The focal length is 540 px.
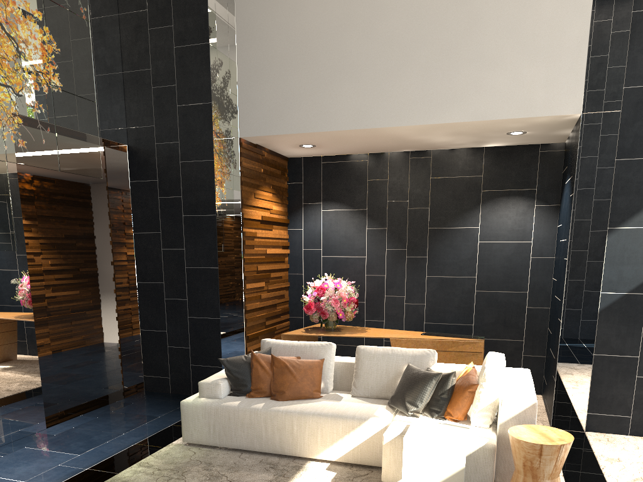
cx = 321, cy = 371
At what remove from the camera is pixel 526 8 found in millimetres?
4551

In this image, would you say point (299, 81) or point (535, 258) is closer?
point (299, 81)

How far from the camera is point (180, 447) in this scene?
466 cm

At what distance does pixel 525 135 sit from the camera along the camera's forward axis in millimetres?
5434

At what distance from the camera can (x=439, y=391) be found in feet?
13.4

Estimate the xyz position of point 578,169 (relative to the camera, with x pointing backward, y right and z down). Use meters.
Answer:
(-4.67, 2.22, -1.74)

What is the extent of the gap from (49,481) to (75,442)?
2.80 feet

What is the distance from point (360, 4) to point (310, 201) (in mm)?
2253

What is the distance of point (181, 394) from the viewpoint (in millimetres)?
6415

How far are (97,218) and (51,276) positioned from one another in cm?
145

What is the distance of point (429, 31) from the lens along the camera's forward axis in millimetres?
4814

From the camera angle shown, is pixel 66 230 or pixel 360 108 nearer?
pixel 360 108

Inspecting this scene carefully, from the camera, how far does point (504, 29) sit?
15.2 feet

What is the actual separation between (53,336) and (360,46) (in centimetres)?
662

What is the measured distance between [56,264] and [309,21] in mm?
5884

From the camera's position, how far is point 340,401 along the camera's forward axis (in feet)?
14.9

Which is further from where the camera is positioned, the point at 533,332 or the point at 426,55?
the point at 533,332

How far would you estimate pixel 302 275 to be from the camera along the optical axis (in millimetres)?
7008

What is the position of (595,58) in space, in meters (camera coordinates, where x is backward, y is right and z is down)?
(-4.47, 2.26, -2.58)

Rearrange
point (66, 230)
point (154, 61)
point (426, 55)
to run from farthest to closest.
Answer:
point (66, 230), point (154, 61), point (426, 55)

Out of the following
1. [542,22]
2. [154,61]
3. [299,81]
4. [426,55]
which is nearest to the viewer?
[542,22]

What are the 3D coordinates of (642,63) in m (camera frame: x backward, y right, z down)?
(-4.38, 2.59, -2.49)

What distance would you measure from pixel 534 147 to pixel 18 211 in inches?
204
